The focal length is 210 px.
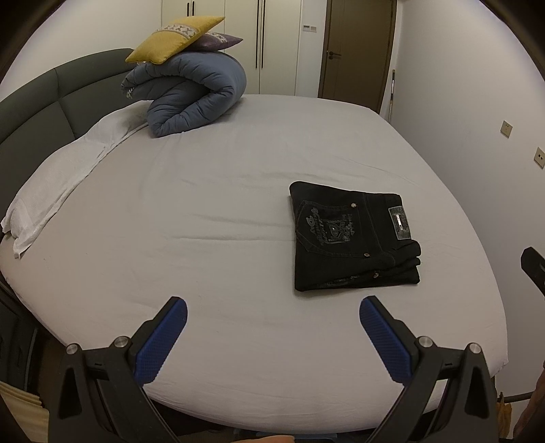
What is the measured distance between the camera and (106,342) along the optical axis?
0.792 feet

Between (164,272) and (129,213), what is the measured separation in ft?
0.791

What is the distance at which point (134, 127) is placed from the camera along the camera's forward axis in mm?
957

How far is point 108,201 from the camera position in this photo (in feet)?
1.640

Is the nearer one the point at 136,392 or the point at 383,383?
the point at 136,392

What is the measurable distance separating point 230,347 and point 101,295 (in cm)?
28.1

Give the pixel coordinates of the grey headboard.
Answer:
[31,106]

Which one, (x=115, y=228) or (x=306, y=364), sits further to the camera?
(x=115, y=228)

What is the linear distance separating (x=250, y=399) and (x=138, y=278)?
28.9 centimetres

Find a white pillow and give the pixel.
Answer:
(58,180)

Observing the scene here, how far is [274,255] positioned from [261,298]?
0.293 ft

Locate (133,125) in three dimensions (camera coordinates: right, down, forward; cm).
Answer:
(-83.0, -66.3, 95.7)

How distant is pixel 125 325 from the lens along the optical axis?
271mm

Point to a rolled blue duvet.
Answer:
(193,95)

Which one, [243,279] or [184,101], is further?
[184,101]

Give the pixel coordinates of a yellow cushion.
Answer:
(174,39)

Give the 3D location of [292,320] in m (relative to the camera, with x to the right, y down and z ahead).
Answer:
(0.036, 0.132, 0.302)

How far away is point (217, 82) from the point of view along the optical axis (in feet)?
2.399

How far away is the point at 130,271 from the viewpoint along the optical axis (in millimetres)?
346

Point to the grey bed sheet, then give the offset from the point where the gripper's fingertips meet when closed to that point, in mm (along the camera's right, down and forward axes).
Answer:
[221, 204], offset (-110, -104, 348)

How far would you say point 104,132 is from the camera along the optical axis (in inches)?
34.14

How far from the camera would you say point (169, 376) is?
0.230m
